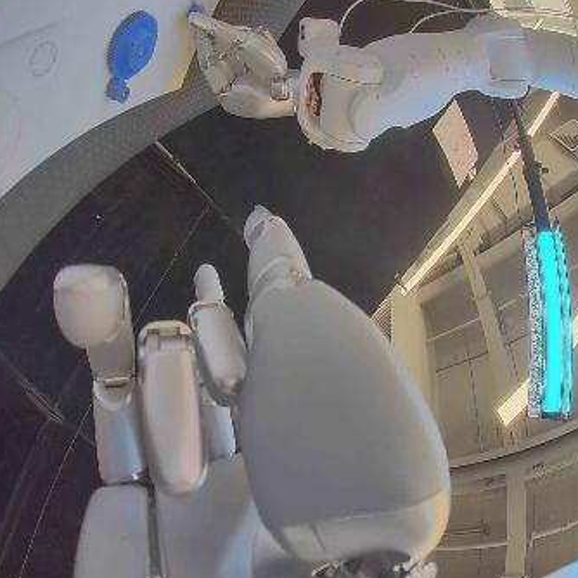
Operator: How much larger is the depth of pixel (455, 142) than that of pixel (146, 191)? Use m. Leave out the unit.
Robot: 0.197
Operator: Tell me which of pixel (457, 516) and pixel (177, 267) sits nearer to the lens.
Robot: pixel (177, 267)
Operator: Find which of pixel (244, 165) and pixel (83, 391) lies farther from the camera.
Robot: pixel (244, 165)
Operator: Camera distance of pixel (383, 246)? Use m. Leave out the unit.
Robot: 1.118
